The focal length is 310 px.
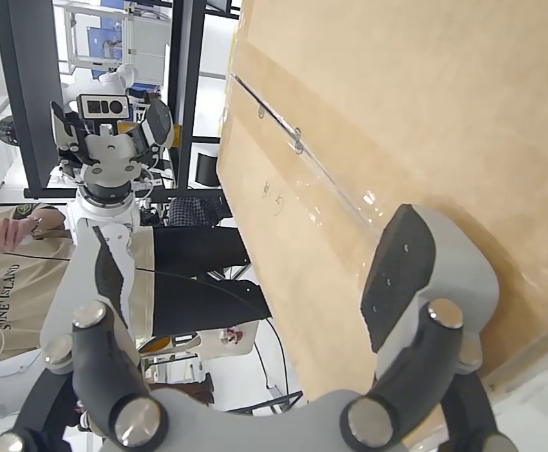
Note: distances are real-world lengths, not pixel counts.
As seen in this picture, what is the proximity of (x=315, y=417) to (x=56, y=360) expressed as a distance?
2.36 inches

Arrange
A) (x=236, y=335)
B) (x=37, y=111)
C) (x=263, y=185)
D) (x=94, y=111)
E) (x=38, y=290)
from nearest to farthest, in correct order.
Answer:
(x=263, y=185), (x=94, y=111), (x=37, y=111), (x=38, y=290), (x=236, y=335)

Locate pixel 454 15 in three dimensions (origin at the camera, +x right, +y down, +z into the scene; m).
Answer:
(0.054, -0.063, 0.085)

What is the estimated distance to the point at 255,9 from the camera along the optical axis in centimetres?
21.7

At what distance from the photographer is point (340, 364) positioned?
161 mm

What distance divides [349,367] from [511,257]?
0.100 m

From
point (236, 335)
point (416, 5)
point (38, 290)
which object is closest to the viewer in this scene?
point (416, 5)

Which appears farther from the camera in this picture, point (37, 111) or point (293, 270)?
point (37, 111)

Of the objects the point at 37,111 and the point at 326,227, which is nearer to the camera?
the point at 326,227

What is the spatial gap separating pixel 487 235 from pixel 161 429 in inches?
3.53

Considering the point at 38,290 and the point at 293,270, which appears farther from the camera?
the point at 38,290

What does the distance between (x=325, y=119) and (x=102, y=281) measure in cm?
11.8

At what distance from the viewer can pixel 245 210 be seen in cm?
26.4

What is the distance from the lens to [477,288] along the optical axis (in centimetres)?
7.7

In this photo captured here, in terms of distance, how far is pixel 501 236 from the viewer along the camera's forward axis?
0.269ft

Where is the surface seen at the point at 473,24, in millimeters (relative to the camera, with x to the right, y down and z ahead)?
(57, -57, 80)

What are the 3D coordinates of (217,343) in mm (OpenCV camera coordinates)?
(-240, 494, 1342)

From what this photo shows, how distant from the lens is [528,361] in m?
0.081

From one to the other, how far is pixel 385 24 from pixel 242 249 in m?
0.900

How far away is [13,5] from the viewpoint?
45.9 cm

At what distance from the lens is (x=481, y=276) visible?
78 millimetres

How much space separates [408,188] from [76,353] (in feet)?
0.353

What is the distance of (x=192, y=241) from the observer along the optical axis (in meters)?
0.928
